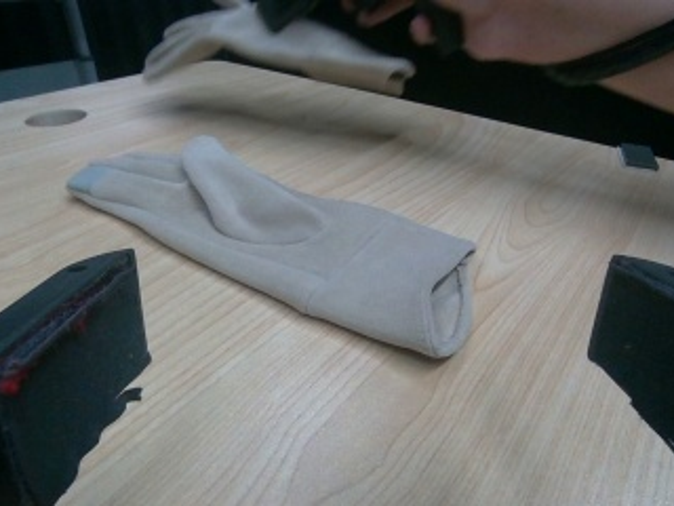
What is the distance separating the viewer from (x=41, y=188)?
0.284 metres

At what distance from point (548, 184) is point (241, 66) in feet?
1.369

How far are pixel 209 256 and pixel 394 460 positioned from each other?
132mm

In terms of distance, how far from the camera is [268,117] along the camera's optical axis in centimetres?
41.1

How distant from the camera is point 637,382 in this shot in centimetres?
8.2

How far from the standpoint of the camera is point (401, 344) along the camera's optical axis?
0.178 m

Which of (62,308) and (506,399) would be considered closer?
(62,308)

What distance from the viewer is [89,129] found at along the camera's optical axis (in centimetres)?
37.4

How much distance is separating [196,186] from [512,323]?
0.177 m

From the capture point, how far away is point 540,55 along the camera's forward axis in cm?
27.6

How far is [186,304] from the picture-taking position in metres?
0.198

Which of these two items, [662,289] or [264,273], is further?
[264,273]

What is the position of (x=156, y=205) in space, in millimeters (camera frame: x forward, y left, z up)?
(250, 100, 26)

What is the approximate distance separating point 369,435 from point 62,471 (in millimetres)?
101

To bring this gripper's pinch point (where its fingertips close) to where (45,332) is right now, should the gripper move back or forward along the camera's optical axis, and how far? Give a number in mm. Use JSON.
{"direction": "back", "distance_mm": 51}

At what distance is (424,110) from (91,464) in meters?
0.392

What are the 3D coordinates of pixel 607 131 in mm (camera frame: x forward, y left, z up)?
(389, -228, 102)

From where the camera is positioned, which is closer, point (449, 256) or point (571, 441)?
point (571, 441)

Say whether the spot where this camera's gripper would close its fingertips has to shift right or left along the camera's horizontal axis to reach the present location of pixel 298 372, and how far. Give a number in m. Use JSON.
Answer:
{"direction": "left", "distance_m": 0.021}

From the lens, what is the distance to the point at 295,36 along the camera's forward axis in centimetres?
34.6

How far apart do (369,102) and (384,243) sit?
255 millimetres

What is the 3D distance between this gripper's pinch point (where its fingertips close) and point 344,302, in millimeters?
86

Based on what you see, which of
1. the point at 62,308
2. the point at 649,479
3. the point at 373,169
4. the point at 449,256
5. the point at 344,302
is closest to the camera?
the point at 62,308

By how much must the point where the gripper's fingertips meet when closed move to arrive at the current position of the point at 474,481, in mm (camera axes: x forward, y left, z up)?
(22, -34, -60)

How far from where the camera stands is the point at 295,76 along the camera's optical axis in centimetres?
53.4

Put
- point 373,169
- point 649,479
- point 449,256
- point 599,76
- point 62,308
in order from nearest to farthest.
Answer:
point 62,308 → point 649,479 → point 449,256 → point 599,76 → point 373,169

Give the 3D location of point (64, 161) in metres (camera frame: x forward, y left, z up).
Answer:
(0.319, 0.195, 0.065)
